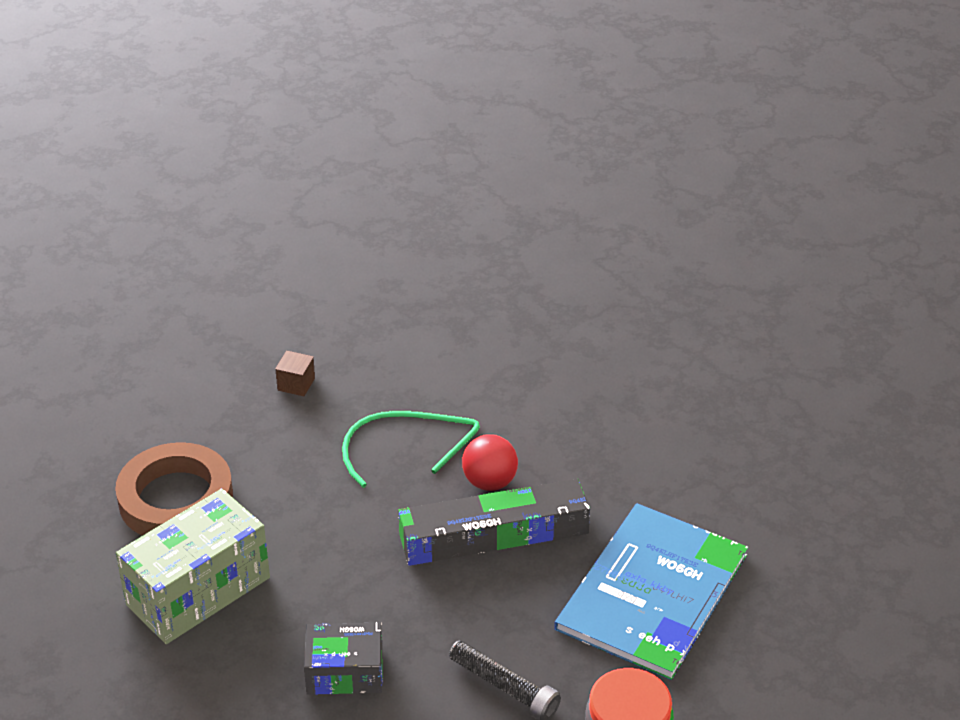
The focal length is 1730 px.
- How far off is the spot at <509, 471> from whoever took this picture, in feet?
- About 5.7 feet.
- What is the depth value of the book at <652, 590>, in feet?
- About 5.4 feet.
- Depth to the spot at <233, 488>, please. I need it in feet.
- About 5.8 feet.
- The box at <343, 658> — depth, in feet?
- About 5.1 feet.
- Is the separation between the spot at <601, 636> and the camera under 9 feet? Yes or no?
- Yes.
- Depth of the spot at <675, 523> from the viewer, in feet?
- About 5.6 feet.
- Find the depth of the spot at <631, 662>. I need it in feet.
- About 5.2 feet.
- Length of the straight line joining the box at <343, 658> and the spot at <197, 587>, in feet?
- About 0.5 feet.
